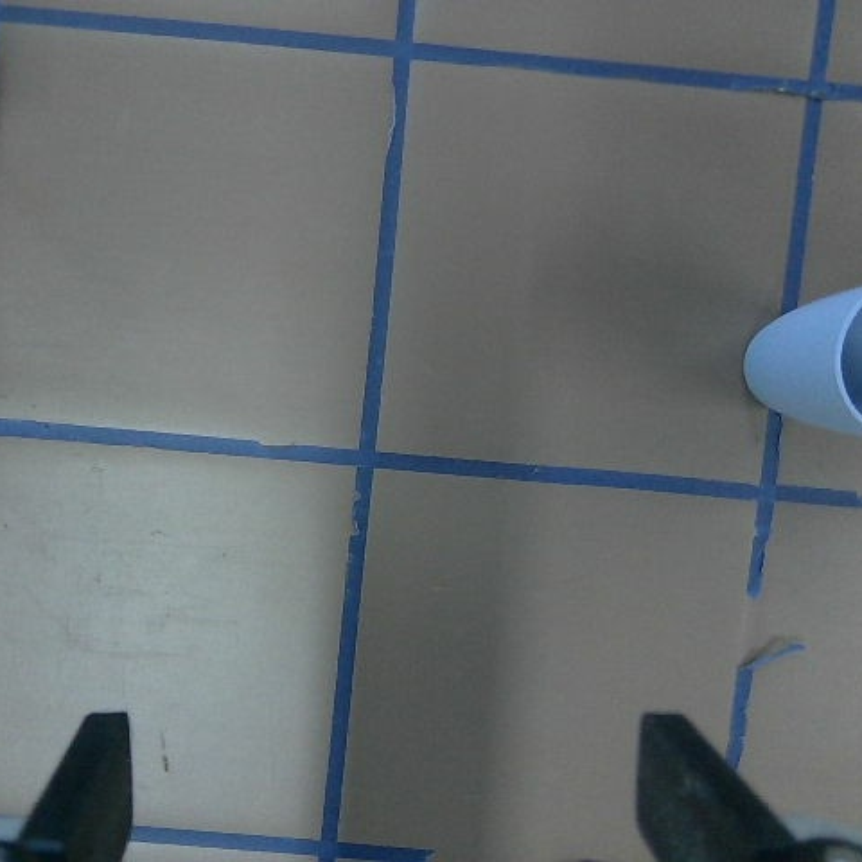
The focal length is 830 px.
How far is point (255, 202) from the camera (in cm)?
48.8
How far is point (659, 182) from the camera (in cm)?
48.8
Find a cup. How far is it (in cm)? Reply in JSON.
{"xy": [814, 363], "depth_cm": 40.9}
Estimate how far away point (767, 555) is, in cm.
50.1
